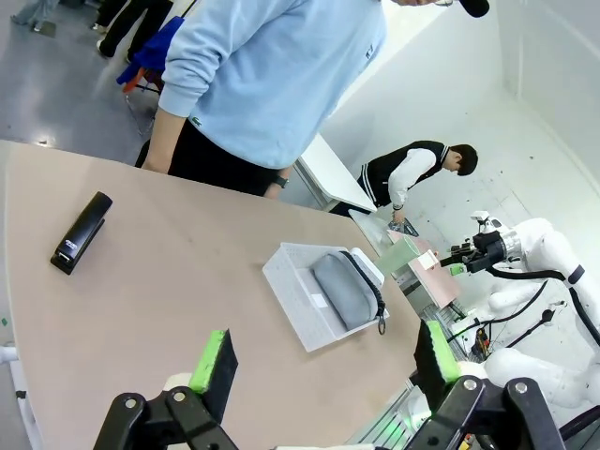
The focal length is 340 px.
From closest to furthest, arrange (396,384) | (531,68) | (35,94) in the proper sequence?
1. (396,384)
2. (35,94)
3. (531,68)

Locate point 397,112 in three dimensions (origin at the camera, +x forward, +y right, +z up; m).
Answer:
(2.584, 0.787, 0.961)

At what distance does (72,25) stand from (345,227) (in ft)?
10.554

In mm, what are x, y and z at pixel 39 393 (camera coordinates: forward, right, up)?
(240, -261, -163)

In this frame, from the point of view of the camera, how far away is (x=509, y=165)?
9.358ft

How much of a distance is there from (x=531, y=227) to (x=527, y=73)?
2522 mm

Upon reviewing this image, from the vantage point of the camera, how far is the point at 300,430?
1.517 feet

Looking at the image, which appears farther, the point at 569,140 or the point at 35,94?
the point at 569,140

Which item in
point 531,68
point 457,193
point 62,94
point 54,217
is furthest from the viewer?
point 457,193

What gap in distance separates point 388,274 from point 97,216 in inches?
37.29

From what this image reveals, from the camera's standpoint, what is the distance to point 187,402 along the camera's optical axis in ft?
0.286

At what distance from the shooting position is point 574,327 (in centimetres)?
236.1

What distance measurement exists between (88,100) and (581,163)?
13.737ft

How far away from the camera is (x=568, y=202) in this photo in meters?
2.473

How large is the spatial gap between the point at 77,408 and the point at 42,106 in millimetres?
2077

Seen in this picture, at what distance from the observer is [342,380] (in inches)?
24.43

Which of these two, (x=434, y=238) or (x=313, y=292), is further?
(x=434, y=238)

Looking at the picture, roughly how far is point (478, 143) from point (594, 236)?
4.963ft

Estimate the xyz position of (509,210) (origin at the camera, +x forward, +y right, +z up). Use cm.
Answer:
(282.7, 199.7, 18.9)

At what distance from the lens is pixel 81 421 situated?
0.842ft

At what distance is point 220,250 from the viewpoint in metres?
0.620

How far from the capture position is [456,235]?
10.294 ft

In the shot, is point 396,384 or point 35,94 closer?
point 396,384
